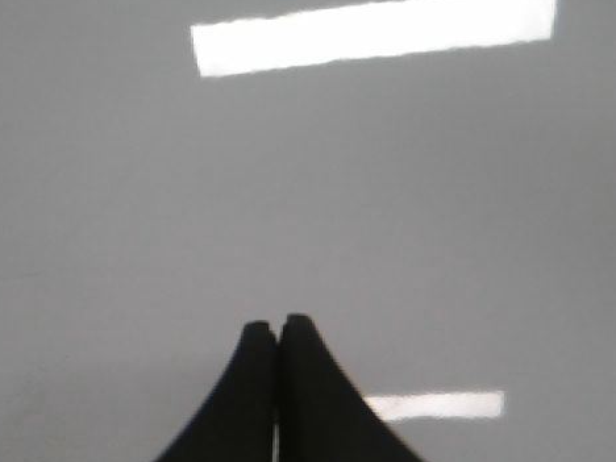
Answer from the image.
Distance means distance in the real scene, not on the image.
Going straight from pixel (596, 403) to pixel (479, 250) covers 6.4 centimeters.
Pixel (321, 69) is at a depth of 25.7 centimeters.
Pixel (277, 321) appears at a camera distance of 24.1 centimeters.
